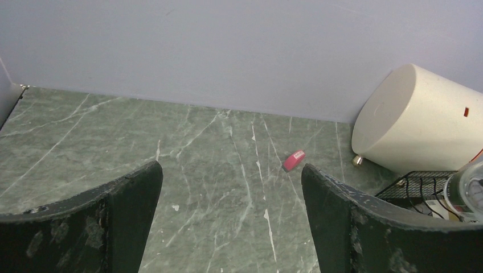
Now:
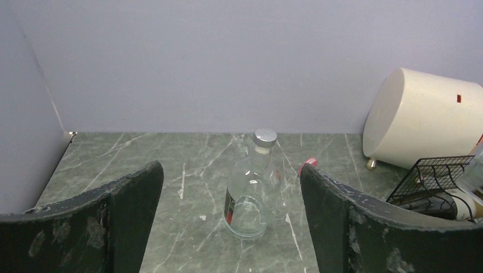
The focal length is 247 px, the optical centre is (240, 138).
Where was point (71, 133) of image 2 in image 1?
[22, 86]
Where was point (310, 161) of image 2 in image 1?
[298, 155]
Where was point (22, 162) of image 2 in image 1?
out of view
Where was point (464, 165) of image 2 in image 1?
[449, 178]
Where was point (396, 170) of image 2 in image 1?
[379, 169]
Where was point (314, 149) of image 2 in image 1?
[302, 136]
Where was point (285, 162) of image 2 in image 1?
[270, 149]
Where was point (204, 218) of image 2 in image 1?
[177, 208]
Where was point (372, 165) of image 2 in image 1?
[358, 161]
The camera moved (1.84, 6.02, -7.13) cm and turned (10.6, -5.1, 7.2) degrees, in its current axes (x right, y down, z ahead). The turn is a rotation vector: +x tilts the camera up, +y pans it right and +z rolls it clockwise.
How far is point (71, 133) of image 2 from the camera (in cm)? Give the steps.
Same point in image 1: (22, 86)
Lens distortion: small
With the camera's turn undone = (22, 86) rotated by (-10.6, 5.1, -7.2) degrees = (59, 158)
Parallax in y = 158 - 133 = 25 px
Pixels from centre = 158 - 138 = 20 px
Depth = (focal length * move down - pixels from centre * move ahead) / parallax = (247 * 6.02 - 20 * (-7.13)) / 25 = (1486.94 - (-142.6)) / 25 = 1629.54 / 25 = 65.2 cm
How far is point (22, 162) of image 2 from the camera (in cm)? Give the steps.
Same point in image 1: out of view, so can't triangulate
Depth ≈ 48.2 cm
